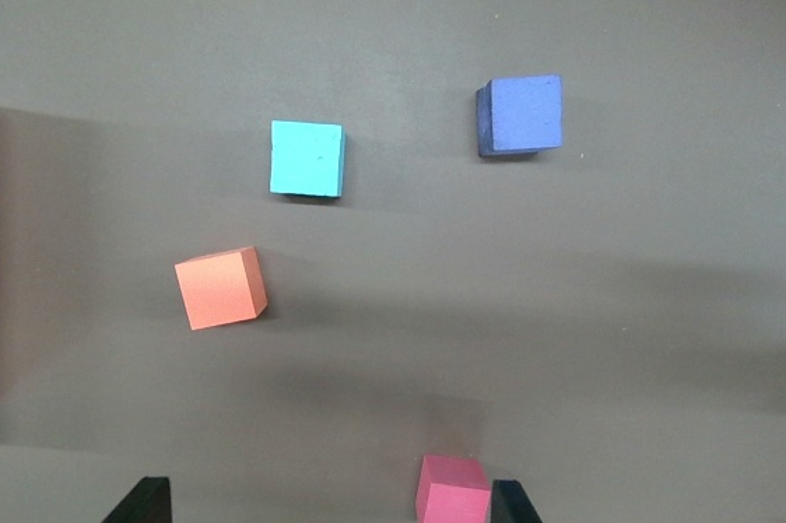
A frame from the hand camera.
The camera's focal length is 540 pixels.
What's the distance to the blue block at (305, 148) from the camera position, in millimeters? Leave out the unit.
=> 452
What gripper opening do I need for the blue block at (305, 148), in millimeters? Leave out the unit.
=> 59
